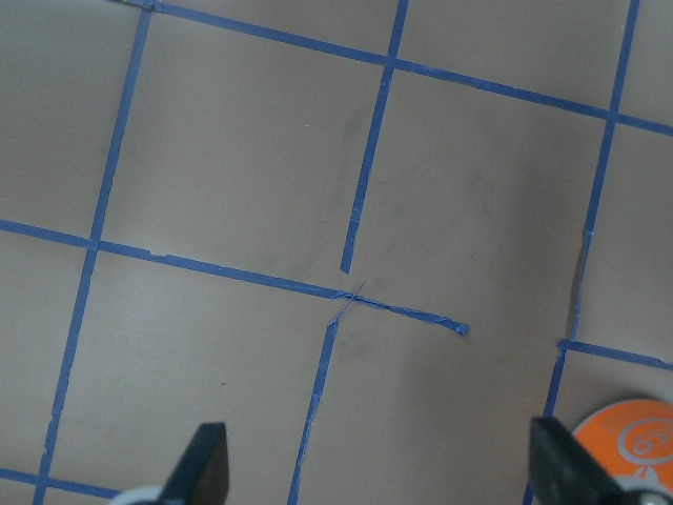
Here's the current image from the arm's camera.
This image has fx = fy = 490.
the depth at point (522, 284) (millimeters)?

495 millimetres

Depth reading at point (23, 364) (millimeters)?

467 millimetres

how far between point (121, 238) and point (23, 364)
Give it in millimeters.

153 millimetres

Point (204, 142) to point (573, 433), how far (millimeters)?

469 millimetres

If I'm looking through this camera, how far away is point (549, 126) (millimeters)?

496 millimetres

